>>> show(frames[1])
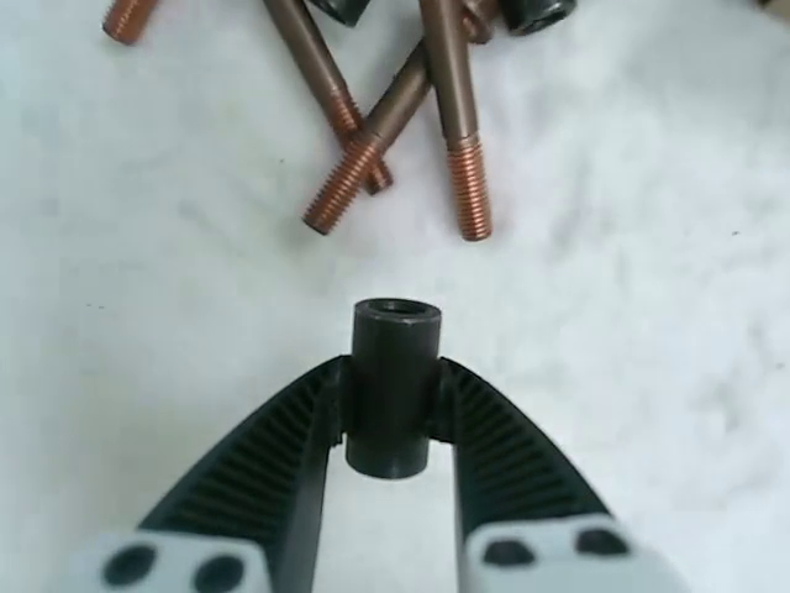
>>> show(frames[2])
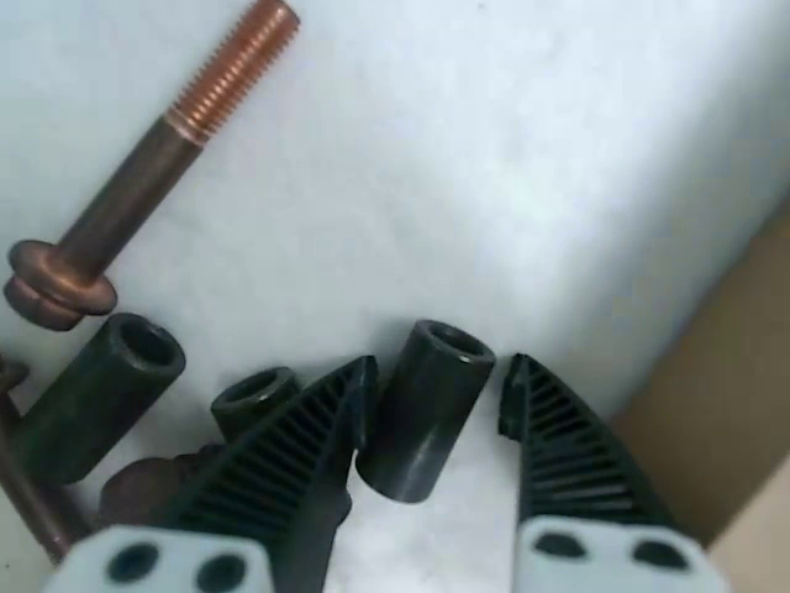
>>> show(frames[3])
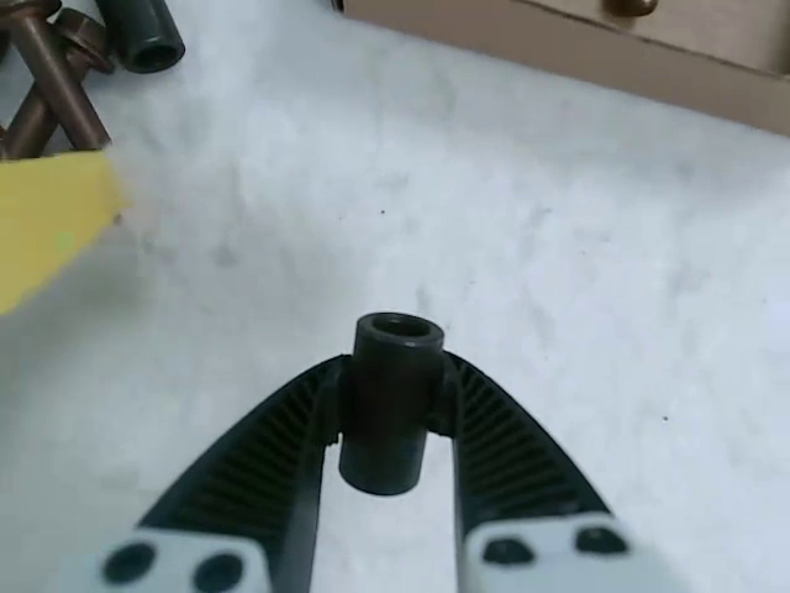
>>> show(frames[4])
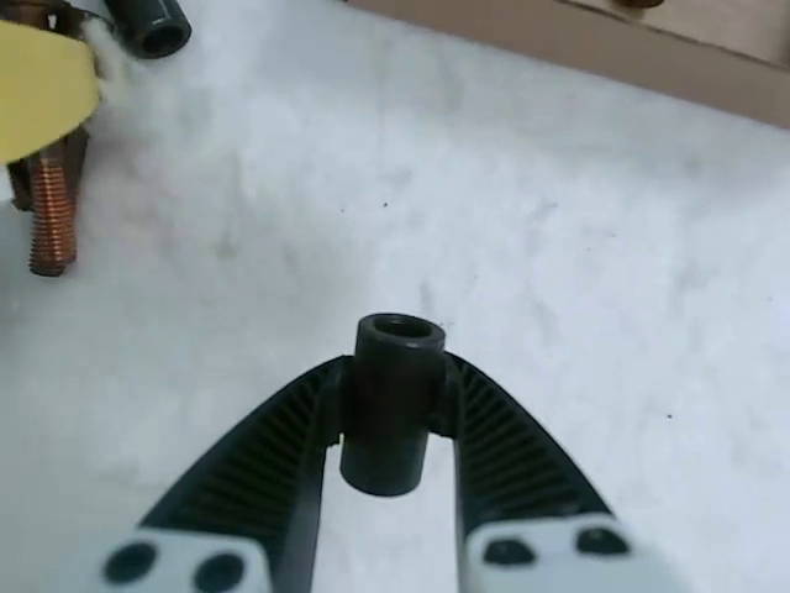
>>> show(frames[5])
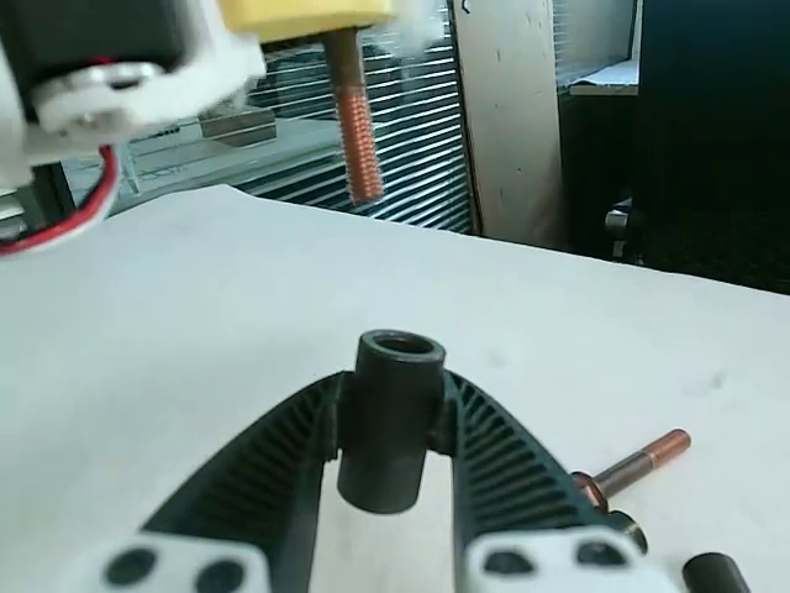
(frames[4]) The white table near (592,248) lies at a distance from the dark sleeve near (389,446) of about 3.7 inches.
